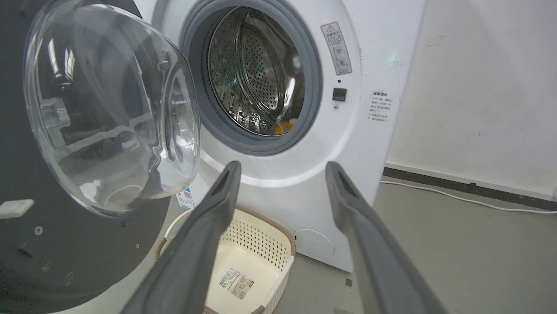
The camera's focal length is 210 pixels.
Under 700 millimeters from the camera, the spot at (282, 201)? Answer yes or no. Yes
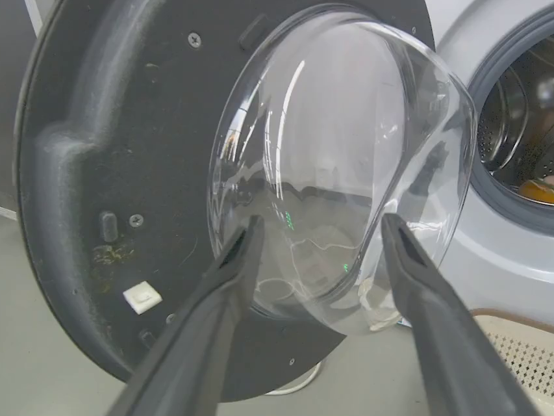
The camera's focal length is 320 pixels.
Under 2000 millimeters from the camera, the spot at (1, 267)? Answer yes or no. Yes
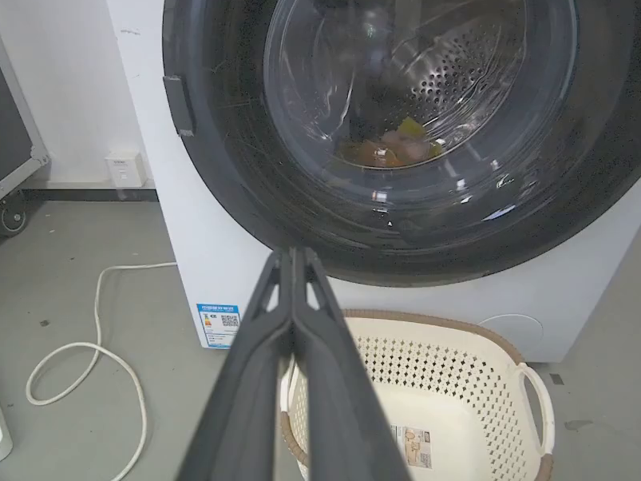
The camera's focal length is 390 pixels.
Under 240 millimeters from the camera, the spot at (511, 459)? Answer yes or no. No
